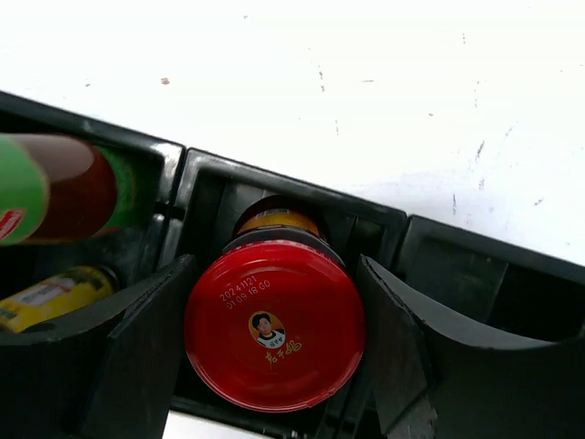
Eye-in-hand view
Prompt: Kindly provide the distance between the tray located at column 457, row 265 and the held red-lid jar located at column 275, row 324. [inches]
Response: 7.7 inches

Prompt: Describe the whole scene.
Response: A dark two-fingered gripper is around a jar with a shiny red lid, seen from above. Below it is a row of black plastic compartments on a scuffed white surface, with a green-and-brown container and a yellow container on the left.

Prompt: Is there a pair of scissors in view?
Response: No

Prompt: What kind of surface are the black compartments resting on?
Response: A scuffed white surface

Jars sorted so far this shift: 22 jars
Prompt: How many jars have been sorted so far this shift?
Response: 22 jars

